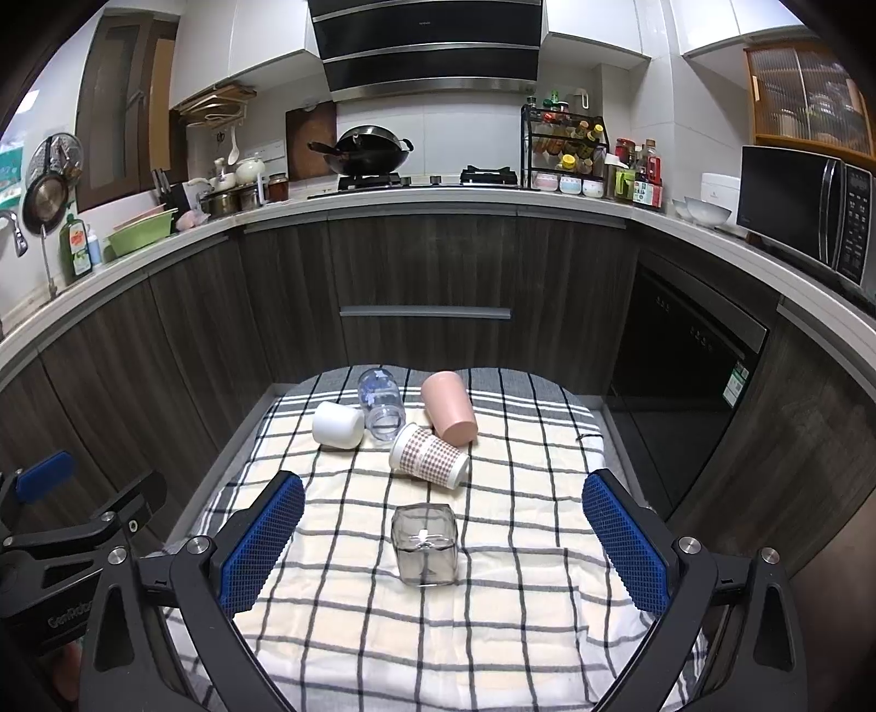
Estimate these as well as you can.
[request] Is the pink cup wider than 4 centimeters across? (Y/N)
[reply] Y
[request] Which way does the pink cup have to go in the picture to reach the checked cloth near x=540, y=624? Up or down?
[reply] down
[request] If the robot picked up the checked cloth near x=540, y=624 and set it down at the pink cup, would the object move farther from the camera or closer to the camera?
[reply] farther
